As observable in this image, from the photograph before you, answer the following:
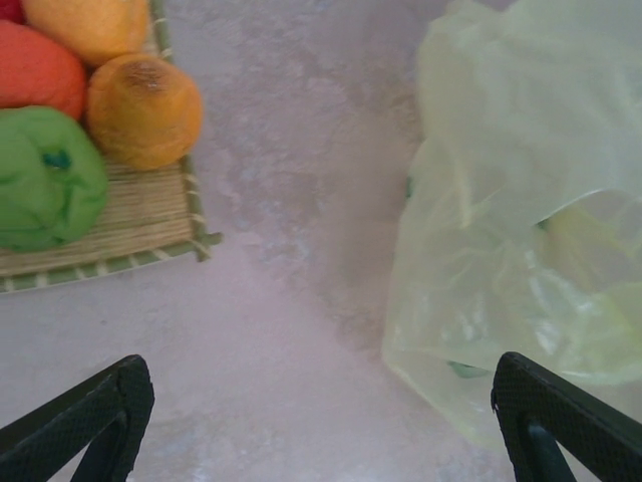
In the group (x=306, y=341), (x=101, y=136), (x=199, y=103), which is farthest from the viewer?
(x=306, y=341)

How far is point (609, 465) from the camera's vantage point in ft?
0.198

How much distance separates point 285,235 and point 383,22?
0.284 m

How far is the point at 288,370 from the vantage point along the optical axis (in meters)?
0.270

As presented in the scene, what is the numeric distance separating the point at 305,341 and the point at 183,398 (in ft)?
0.292

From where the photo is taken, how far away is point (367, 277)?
322mm

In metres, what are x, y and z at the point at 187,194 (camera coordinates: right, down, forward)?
(-0.085, -0.029, 0.256)

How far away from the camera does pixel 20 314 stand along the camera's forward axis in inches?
8.35

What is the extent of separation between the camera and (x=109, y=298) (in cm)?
23.4

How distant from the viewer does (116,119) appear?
0.210 metres

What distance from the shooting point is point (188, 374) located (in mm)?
241

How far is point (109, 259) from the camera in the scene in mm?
228

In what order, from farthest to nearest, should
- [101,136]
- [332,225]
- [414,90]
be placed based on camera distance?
[414,90] → [332,225] → [101,136]

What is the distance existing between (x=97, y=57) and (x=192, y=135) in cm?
6.7

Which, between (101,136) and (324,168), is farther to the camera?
(324,168)

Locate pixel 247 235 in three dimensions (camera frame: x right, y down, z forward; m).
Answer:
(-0.051, -0.002, 0.285)

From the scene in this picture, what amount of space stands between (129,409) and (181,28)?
310mm

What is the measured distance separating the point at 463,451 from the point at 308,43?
1.251 feet

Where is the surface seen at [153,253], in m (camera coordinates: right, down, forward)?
(-0.098, 0.009, 0.234)

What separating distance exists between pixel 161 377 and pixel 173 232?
88mm

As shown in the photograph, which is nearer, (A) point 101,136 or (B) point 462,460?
(A) point 101,136

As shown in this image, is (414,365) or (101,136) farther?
(414,365)

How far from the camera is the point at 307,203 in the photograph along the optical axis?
316 millimetres
